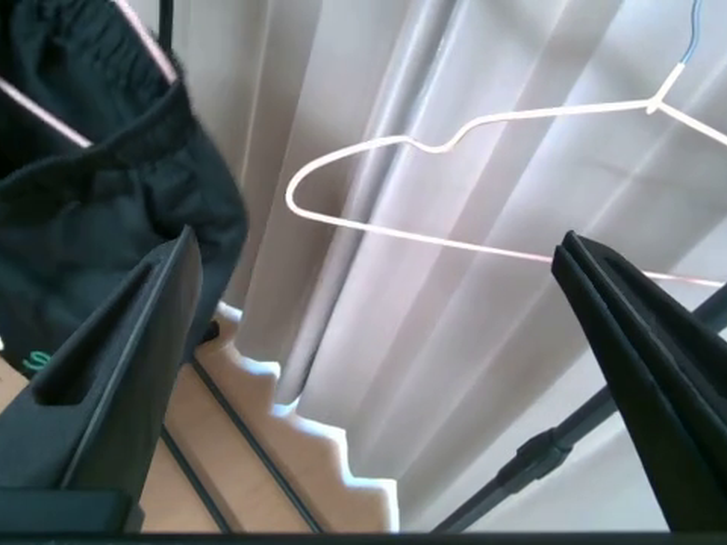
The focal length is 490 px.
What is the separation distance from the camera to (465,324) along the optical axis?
33.09 inches

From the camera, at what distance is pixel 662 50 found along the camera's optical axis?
0.50 m

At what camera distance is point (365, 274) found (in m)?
0.96

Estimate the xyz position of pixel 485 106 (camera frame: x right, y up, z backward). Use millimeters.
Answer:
(165, 227, -674)

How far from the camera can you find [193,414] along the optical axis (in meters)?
1.24

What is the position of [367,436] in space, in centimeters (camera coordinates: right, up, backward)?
(0.6, -39.2, -116.0)

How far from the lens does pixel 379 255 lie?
92.2cm

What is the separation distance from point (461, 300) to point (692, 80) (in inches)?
16.83

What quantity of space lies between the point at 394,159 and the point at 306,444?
824 millimetres

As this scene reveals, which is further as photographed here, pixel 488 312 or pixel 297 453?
pixel 297 453

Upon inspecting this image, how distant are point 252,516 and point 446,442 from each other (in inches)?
19.27

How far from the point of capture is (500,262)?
0.74 metres

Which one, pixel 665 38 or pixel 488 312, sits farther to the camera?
pixel 488 312

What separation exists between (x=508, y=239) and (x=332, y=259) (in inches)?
16.34

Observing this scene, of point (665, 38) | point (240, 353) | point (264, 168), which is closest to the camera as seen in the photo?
point (665, 38)

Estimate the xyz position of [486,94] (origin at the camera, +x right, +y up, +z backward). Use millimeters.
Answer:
(165, 240, -662)

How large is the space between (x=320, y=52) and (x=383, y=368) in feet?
2.12

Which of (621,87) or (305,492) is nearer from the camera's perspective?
(621,87)

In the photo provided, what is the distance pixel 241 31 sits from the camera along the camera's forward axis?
0.94m

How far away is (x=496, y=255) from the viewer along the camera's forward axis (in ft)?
2.40

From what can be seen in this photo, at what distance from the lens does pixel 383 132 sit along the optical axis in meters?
0.80

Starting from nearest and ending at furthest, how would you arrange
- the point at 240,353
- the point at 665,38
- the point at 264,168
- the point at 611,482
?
the point at 665,38 → the point at 611,482 → the point at 264,168 → the point at 240,353

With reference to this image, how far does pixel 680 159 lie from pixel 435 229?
0.37 metres
